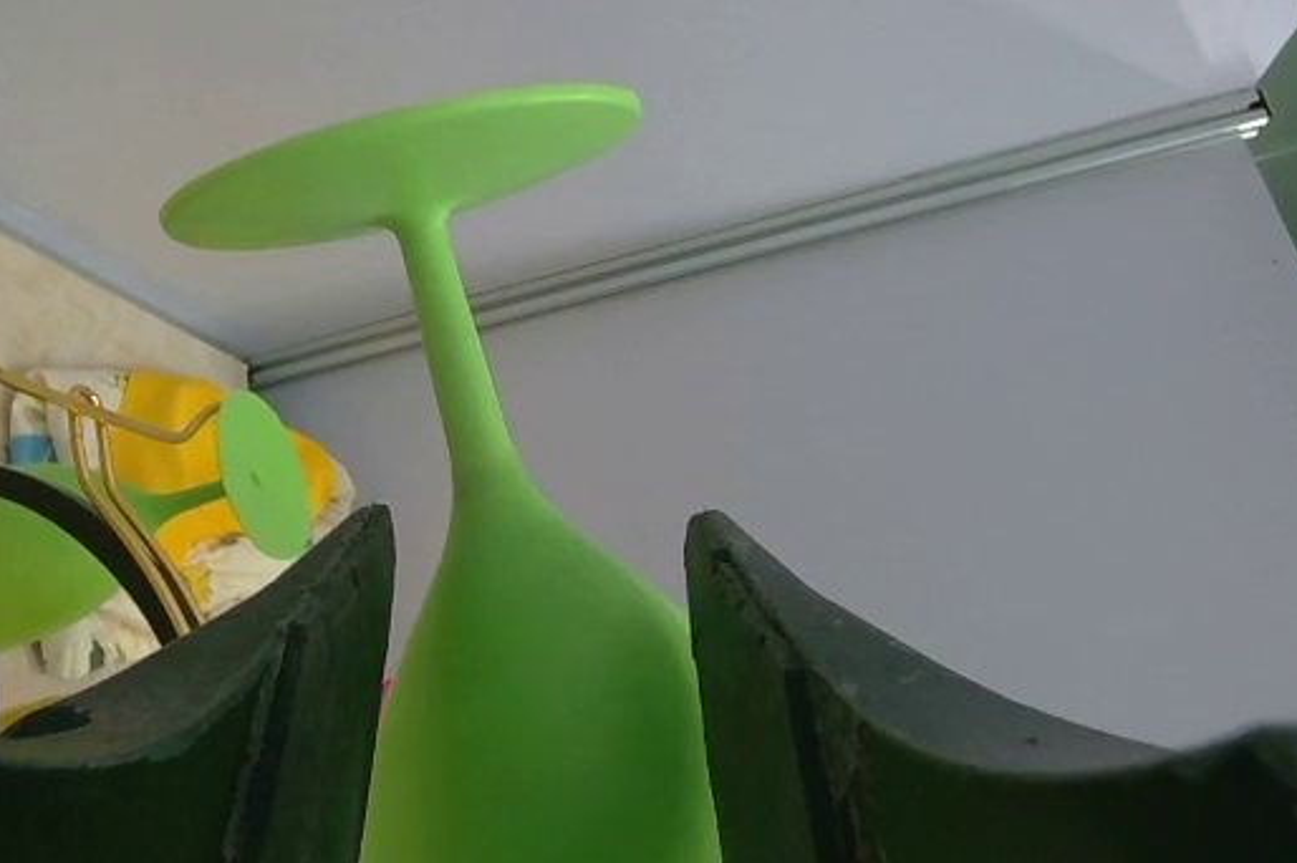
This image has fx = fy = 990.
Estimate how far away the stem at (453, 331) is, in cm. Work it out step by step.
True size ≈ 4.3 cm
Endpoints: (427, 218), (488, 481)
Apparent size = √((488 - 427)² + (481 - 218)²) = 270 px
Distance = focal length × true size / apparent size = 990 × 4.3 / 270 = 15.8 cm
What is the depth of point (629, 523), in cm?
89.6
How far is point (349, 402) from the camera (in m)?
1.00
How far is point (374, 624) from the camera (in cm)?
12.9
